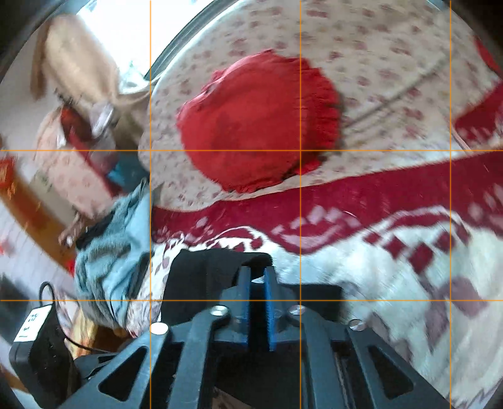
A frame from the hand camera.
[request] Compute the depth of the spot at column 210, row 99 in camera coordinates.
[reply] 360 mm
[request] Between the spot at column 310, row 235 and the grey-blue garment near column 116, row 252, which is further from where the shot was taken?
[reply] the grey-blue garment near column 116, row 252
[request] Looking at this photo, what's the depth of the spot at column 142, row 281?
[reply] 464 mm
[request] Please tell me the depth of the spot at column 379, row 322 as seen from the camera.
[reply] 120 mm
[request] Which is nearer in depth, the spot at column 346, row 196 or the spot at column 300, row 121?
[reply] the spot at column 346, row 196
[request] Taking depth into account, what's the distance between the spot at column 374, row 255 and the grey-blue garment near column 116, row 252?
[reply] 674 mm
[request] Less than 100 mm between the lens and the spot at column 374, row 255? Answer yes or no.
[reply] no
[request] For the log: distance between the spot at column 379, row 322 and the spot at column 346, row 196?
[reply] 162 mm
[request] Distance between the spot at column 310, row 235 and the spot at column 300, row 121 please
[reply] 233 mm
